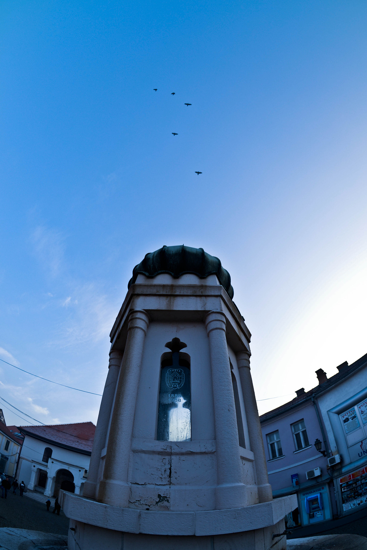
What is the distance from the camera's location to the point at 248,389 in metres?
6.91

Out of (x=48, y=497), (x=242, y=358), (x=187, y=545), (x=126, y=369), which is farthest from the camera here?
(x=48, y=497)

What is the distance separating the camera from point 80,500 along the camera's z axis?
4.32 m

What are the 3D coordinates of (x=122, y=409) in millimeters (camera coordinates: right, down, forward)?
(-949, 2096, 5180)

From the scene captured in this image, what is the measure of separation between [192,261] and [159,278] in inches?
36.3

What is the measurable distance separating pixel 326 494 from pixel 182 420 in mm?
13857

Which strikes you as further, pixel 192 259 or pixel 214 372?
pixel 192 259

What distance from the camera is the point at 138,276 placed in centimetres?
702

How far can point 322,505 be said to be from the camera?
15.2 m

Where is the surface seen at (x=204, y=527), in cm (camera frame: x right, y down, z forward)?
(26, 309, 407)

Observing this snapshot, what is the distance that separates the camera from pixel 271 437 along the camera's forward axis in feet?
65.4

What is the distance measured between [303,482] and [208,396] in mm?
14775

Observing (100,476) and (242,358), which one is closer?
(100,476)

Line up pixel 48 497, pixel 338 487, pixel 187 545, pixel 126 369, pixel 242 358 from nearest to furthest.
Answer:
pixel 187 545, pixel 126 369, pixel 242 358, pixel 338 487, pixel 48 497

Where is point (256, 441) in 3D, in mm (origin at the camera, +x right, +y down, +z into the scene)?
(1374, 3140, 6262)

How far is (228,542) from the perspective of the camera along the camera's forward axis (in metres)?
4.19

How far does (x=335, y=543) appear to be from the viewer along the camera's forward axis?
6039 mm

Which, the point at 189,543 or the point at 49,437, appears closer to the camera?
the point at 189,543

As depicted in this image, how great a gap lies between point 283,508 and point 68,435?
33.3 metres

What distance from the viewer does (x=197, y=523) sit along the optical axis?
4.07 metres

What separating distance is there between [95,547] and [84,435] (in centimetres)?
3380

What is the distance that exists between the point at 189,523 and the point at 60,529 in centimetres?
1273

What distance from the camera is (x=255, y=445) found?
20.3 feet
